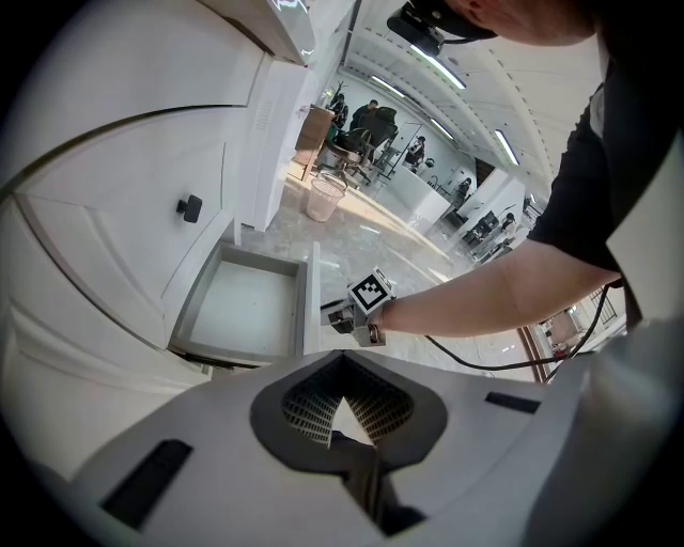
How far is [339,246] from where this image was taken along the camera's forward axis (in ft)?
3.887

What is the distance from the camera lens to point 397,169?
12.717 feet

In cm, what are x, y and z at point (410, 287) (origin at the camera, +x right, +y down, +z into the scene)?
(58.1, 12.8, 129.0)

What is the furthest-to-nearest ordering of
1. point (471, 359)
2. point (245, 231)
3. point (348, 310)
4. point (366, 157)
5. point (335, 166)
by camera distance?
point (335, 166) → point (366, 157) → point (471, 359) → point (245, 231) → point (348, 310)

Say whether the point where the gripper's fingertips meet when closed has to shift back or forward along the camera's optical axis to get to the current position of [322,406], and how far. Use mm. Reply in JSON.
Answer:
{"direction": "back", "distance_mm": 26}

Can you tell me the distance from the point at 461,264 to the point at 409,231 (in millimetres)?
1318

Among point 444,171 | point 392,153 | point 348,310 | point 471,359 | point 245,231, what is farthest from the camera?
point 444,171

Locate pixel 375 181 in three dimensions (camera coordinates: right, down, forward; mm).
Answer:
(759, -2036, 3277)

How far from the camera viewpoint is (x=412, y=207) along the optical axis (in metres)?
3.036

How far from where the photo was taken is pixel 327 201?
112.7 cm

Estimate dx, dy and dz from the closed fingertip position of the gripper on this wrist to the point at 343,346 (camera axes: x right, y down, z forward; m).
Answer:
(0.002, 0.295, 0.612)

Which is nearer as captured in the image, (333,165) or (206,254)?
(206,254)

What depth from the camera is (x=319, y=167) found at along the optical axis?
2039 millimetres

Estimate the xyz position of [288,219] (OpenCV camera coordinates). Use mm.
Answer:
(-385, -384, 1107)

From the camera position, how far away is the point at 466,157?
174.93 inches

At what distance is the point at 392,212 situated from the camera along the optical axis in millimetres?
2350

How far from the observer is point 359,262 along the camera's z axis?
1182mm

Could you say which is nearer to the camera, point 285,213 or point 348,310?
point 348,310

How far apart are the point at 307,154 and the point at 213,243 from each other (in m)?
1.629

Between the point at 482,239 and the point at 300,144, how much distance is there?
5.375m

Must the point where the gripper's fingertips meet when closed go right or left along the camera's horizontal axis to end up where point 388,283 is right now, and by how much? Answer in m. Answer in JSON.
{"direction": "right", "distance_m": 0.089}

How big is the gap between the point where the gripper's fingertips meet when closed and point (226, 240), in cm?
41.4

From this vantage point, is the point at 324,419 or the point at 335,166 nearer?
the point at 324,419

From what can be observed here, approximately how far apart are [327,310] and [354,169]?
2646 mm

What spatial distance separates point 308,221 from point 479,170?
7.247m

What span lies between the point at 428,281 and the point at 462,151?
21.157 feet

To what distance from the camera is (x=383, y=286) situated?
0.302 m
